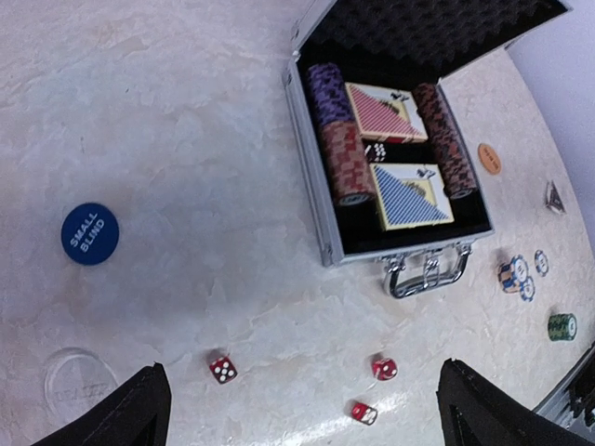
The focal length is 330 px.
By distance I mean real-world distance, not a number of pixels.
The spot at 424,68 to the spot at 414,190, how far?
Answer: 17.0 cm.
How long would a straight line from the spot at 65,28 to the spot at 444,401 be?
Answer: 44.8 cm.
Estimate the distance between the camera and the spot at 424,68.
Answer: 35.1 cm.
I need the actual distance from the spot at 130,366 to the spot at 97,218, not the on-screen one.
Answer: 11.4 cm.
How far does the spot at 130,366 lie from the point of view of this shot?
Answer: 20.1 cm.
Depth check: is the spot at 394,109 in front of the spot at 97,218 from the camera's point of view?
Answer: No.
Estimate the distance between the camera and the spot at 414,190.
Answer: 30.4 cm.
